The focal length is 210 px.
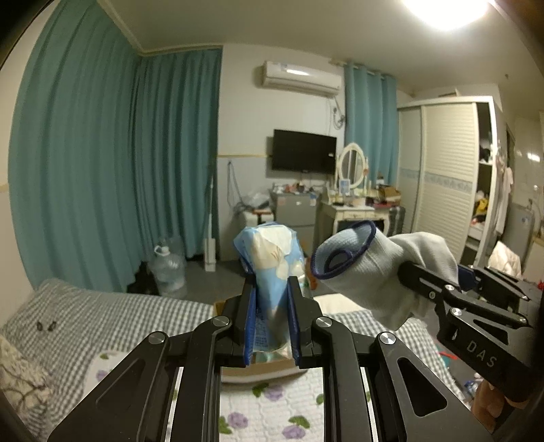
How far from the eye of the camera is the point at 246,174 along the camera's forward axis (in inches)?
83.52

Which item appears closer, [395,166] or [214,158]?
[214,158]

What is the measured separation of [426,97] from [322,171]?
215.4cm

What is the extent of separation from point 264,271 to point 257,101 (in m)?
2.253

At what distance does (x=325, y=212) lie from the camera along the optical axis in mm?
2219

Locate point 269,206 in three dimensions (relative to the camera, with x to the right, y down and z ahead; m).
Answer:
(-0.012, -0.202, 1.922)

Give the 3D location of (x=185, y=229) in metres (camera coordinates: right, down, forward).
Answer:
(-0.924, 0.004, 2.159)

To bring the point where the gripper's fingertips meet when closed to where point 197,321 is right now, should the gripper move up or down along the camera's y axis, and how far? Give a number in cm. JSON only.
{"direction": "down", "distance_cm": 23.1}

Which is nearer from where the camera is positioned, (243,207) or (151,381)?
(151,381)

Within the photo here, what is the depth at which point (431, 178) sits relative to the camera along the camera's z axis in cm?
184.0

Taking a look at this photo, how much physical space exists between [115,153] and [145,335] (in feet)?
5.577

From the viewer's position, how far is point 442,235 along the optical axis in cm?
174.8

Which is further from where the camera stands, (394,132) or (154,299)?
(394,132)

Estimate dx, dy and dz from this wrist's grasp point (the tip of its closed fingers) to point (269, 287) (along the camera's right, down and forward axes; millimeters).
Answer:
(-1, -4, -21)

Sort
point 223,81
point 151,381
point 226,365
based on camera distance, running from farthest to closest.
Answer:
point 223,81 → point 226,365 → point 151,381

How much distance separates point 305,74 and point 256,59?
56.6 centimetres

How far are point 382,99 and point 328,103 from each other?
0.850 meters

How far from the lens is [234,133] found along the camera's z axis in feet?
6.483

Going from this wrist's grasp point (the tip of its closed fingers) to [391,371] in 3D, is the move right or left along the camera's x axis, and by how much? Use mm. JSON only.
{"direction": "right", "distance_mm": 38}

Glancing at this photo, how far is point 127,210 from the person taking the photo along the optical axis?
1.704 metres

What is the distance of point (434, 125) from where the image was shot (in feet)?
5.385

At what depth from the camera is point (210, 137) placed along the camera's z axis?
1.998 meters

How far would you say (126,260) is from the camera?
1616mm

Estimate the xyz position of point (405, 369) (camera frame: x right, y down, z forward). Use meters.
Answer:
(0.045, 0.047, 0.048)

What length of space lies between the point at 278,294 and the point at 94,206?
1.646 meters

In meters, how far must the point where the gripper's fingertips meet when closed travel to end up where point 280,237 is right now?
0.030

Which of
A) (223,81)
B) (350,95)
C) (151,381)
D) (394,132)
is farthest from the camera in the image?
(394,132)
